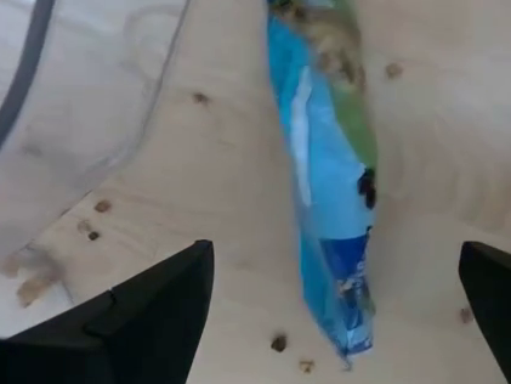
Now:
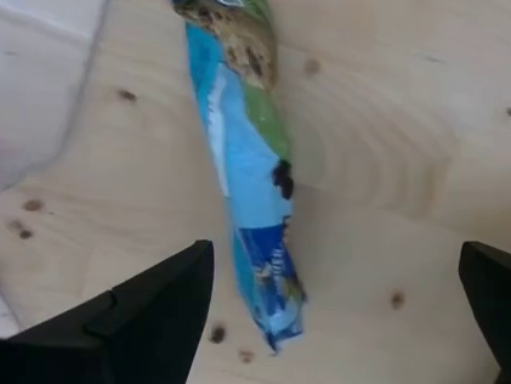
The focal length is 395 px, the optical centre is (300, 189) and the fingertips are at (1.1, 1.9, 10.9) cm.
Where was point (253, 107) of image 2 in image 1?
[341, 113]
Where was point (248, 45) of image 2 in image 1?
[341, 49]
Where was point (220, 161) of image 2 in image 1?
[303, 168]
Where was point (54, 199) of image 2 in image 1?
[124, 201]
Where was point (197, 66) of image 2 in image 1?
[278, 69]
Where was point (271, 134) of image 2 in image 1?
[360, 141]
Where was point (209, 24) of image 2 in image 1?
[304, 27]
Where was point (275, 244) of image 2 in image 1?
[358, 256]
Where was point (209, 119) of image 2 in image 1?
[292, 125]
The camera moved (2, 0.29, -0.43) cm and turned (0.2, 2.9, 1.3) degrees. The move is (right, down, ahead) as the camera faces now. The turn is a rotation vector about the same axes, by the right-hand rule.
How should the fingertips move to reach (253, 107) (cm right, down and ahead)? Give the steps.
In image 1: (341, 113)
Lens distortion: small
Corrected for the turn = (341, 113) rotated by (-0.2, -2.9, -1.3) degrees = (319, 114)
Shift in x = 319 − 253 = 66 px
Pixels from centre = 319 − 300 = 19 px
Depth = (focal length × move right − pixels from centre × move ahead) ÷ shift = (395 × 2 − 19 × (-0.43)) ÷ 66 = (790 − (-8.17)) ÷ 66 = 798.17 ÷ 66 = 12.1 cm
Right of the camera = (x − centre x) × depth ÷ focal length = (253 − 300) × 12.1 ÷ 395 = -1.4 cm
Down from the camera = (y − centre y) × depth ÷ focal length = (107 − 189) × 12.1 ÷ 395 = -2.5 cm
Offset = (right, down, depth) − fingertips = (-1.4, -2.5, 12.1) − (1.1, 1.9, 10.9) = (-2.5, -4.4, 1.2) cm
Between the fingers? no
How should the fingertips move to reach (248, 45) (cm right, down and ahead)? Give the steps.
In image 1: (341, 49)
Lens distortion: small
Corrected for the turn = (341, 49) rotated by (-0.2, -2.9, -1.3) degrees = (318, 50)
Shift in x = 318 − 248 = 70 px
Pixels from centre = 318 − 300 = 18 px
Depth = (focal length × move right − pixels from centre × move ahead) ÷ shift = (395 × 2 − 18 × (-0.43)) ÷ 70 = (790 − (-7.74)) ÷ 70 = 797.74 ÷ 70 = 11.4 cm
Right of the camera = (x − centre x) × depth ÷ focal length = (248 − 300) × 11.4 ÷ 395 = -1.5 cm
Down from the camera = (y − centre y) × depth ÷ focal length = (45 − 189) × 11.4 ÷ 395 = -4.2 cm
Offset = (right, down, depth) − fingertips = (-1.5, -4.2, 11.4) − (1.1, 1.9, 10.9) = (-2.6, -6.1, 0.5) cm
Between the fingers? no
